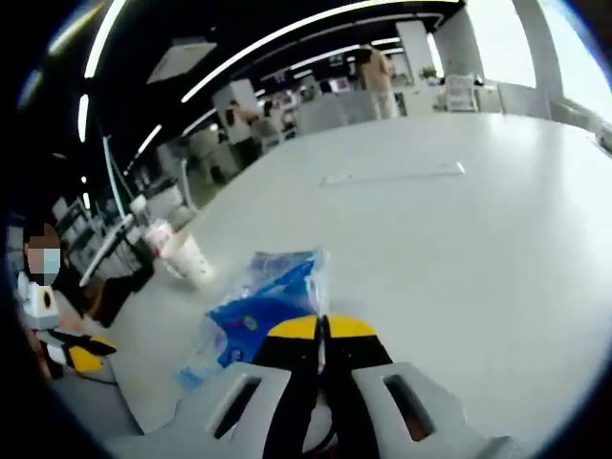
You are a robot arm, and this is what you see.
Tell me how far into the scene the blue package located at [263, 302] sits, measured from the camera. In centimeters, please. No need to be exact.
~14 cm
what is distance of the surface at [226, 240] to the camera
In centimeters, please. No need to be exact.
~39 cm
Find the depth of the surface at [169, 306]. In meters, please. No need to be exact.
~0.27 m
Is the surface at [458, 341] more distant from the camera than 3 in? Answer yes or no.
Yes
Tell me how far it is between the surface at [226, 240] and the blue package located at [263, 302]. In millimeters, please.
~282 mm
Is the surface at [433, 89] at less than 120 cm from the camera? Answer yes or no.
No
